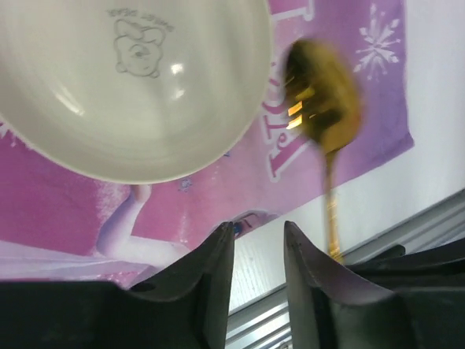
How distant is the bowl seen at column 134, row 79 from the gripper fingertips? Report lengths in meters.
0.158

